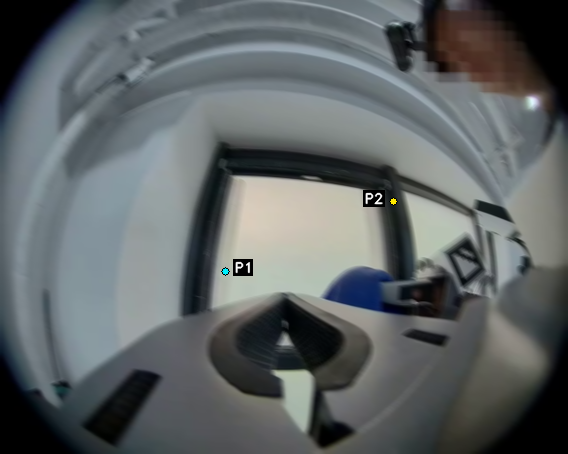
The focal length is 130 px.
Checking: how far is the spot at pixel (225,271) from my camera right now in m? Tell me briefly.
0.519 metres from the camera.
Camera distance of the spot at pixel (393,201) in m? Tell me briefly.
Around 0.576 metres.
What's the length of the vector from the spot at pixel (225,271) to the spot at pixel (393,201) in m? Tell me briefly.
approx 0.871 metres
